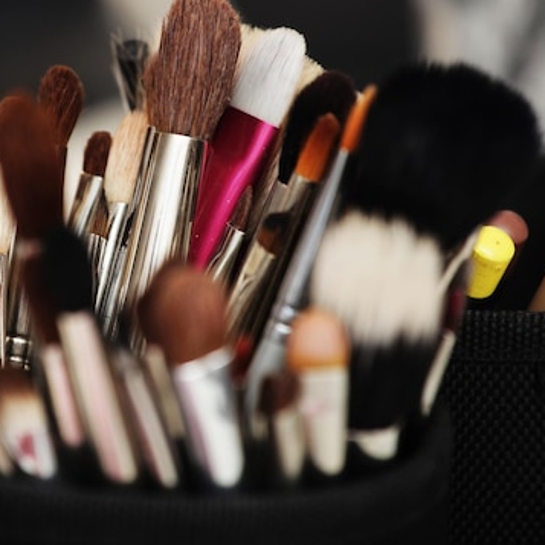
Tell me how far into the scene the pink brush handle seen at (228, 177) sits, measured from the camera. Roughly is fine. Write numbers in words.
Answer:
four hundred seventy-nine millimetres
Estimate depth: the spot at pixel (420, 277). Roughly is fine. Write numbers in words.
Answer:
four hundred seven millimetres
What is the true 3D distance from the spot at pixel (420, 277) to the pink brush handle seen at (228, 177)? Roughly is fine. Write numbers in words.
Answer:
eighty-six millimetres
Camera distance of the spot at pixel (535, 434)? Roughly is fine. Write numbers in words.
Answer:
four hundred seventy-five millimetres
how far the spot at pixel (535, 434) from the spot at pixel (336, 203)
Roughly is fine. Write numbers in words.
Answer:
eighty-six millimetres
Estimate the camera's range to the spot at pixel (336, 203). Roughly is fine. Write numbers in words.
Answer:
four hundred thirty-nine millimetres
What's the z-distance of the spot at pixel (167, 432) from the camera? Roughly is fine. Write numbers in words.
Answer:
four hundred eleven millimetres
